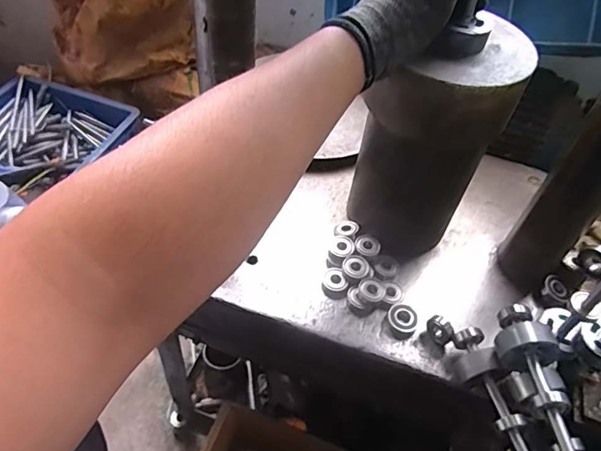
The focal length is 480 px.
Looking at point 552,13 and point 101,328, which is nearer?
point 101,328

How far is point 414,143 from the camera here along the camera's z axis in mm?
462

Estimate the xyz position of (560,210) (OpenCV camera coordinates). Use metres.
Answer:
(0.274, -0.016, 0.510)

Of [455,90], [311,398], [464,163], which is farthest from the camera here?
[311,398]

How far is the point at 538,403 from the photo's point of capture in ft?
1.331

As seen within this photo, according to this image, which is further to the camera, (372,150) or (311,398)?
(311,398)

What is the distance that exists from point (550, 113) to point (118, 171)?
0.787 metres

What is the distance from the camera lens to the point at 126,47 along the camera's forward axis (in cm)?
108.7

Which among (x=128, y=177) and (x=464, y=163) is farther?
(x=464, y=163)

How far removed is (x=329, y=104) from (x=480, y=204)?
417 mm

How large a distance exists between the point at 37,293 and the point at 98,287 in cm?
2.4

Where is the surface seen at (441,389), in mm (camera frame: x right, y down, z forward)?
(170, 197, 587)

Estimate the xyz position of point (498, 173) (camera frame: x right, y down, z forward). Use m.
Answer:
(0.297, -0.078, 0.724)

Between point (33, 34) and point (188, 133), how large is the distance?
5.120 ft

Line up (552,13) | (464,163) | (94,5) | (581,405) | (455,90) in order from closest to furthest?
1. (455,90)
2. (464,163)
3. (581,405)
4. (552,13)
5. (94,5)

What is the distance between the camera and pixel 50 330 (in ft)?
0.639

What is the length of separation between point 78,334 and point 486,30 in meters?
0.405

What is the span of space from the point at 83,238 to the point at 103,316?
35 mm

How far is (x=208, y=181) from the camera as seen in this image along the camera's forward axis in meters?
0.243

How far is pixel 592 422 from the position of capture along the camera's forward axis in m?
0.583

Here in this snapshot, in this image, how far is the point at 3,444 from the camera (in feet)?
0.587

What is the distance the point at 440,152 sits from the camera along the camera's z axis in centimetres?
45.5

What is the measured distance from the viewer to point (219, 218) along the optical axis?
0.811ft
